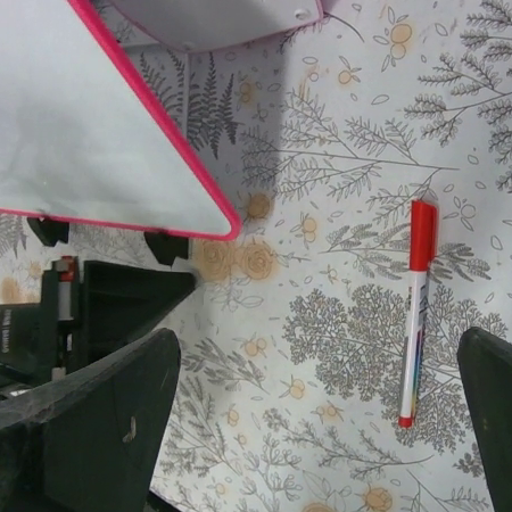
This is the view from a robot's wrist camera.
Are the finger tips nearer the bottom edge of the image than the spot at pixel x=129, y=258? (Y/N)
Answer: Y
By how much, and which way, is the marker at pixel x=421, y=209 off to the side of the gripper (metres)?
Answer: Right by 0.059 m
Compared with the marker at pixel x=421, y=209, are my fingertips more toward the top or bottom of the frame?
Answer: Bottom
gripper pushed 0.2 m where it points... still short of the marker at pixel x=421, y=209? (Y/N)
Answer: N
